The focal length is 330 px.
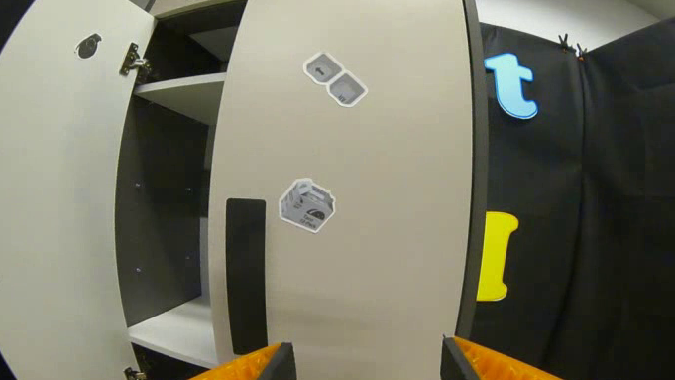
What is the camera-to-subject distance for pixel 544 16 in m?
0.946

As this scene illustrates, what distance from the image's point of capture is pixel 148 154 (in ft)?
1.565

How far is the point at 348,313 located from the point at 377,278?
0.053 metres

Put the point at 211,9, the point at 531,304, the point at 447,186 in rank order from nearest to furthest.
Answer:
1. the point at 447,186
2. the point at 211,9
3. the point at 531,304

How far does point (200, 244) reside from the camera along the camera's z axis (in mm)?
682

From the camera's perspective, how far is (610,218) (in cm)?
72.8

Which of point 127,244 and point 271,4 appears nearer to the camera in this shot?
point 271,4

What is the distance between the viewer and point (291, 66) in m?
0.323

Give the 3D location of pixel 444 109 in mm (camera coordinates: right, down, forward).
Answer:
(110, -97, 309)

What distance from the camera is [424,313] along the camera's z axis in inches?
11.83

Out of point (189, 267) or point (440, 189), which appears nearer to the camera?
point (440, 189)

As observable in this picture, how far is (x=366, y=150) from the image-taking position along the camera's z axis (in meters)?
0.312

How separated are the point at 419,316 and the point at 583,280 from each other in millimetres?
907

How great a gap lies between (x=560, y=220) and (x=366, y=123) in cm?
91.0

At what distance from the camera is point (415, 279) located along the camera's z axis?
0.994ft

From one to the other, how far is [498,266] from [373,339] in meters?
0.751

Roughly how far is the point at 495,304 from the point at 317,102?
3.059 ft

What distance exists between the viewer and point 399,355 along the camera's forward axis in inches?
11.85

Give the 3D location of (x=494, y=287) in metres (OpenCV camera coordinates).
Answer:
(0.499, 0.352, 0.882)

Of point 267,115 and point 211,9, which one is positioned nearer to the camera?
point 267,115

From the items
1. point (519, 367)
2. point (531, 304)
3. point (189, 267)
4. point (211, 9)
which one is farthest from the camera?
point (531, 304)

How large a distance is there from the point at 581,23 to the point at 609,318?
4.580 ft

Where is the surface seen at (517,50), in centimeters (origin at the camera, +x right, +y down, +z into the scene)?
(63.5, -58.5, 90.4)
